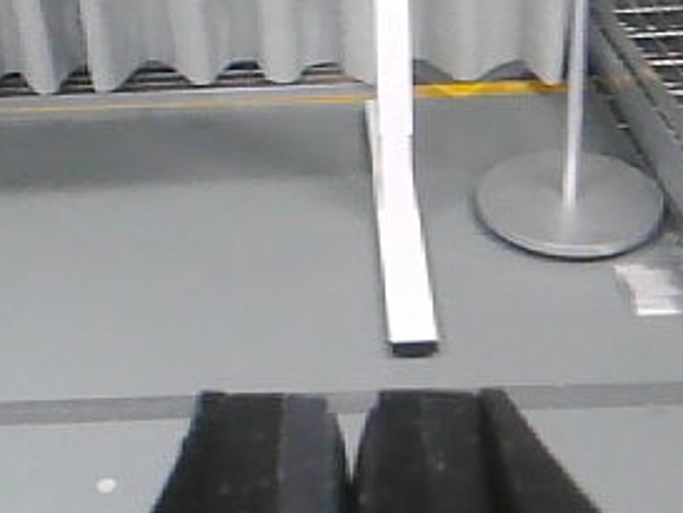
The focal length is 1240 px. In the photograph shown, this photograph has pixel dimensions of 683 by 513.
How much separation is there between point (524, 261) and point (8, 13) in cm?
100.5

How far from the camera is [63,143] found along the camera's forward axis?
207.6cm

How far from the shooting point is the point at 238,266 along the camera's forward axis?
5.769 ft

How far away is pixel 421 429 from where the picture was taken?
119 millimetres

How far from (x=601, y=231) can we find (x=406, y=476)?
1666 millimetres

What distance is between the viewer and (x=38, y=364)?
1597mm

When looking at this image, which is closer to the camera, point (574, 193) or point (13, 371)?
point (13, 371)

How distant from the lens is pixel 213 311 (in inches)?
65.81

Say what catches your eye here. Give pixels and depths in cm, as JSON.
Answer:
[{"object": "table leg", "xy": [399, 96], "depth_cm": 167.8}]

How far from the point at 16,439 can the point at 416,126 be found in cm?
89.6

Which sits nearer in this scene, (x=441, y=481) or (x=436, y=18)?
(x=441, y=481)

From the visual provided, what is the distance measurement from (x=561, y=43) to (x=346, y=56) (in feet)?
1.245

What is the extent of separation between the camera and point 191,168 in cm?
199.1

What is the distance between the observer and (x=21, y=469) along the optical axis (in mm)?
1440

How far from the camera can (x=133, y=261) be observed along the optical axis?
70.14 inches

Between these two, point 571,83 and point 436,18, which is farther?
point 436,18

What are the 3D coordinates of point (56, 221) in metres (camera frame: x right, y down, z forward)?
(-0.431, -0.054, 1.878)

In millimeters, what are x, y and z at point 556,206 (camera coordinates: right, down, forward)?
(313, -73, 1803)
